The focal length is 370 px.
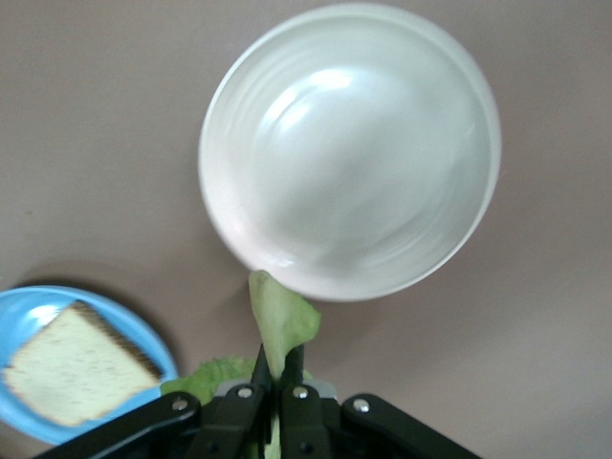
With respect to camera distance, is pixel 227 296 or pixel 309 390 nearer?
pixel 309 390

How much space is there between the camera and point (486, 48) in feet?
0.79

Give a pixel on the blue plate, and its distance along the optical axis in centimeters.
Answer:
[29,311], 32.5 centimeters

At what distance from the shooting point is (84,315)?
1.056 ft

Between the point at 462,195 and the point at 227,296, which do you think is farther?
the point at 227,296

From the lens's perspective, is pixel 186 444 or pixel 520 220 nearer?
pixel 186 444

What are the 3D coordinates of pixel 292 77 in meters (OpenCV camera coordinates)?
(-0.011, -0.101, 0.243)

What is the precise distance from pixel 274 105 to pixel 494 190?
17.5cm

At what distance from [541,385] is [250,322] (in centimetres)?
28.7

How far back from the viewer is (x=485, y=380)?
355mm

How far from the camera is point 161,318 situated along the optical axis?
33.9 cm

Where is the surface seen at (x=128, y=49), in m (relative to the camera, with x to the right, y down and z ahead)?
(-0.121, -0.123, 0.248)

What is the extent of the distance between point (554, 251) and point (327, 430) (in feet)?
0.93

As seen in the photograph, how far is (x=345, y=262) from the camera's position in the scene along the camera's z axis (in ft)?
0.98

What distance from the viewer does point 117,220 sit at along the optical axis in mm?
301

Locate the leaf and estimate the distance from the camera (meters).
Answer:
(283, 321), 0.152 meters

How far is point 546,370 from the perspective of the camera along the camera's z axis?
1.137ft

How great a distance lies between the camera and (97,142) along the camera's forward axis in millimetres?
275

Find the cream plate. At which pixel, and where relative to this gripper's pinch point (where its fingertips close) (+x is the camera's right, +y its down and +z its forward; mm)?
[350,153], offset (41, -116, 103)

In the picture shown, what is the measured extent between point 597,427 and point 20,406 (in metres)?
0.58
